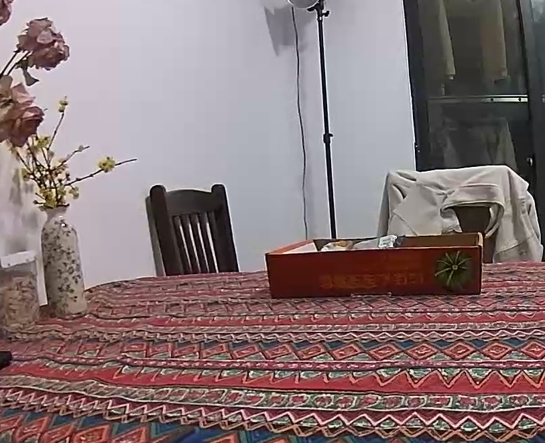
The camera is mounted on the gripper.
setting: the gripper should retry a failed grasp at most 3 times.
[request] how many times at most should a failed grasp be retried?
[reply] a failed grasp should be retried at most 3 times.
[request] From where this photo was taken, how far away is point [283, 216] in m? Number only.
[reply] 2.1
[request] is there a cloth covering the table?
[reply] yes, the table is covered with a patterned cloth.
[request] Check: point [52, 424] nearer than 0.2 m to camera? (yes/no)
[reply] no
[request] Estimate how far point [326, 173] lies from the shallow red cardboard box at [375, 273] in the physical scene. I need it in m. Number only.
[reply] 1.6
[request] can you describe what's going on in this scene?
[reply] a table covered with a colorful zigzag-patterned cloth fills the lower part of the view, with an open reddish box sitting on it and a vase of flowers off to the left. behind it there's a dark wooden chair, a chair with a pale garment draped over it, and a black stand against a plain white wall. a dark-framed glass panel is at the upper right.
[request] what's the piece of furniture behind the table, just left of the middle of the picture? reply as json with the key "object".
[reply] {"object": "dark wooden chair"}
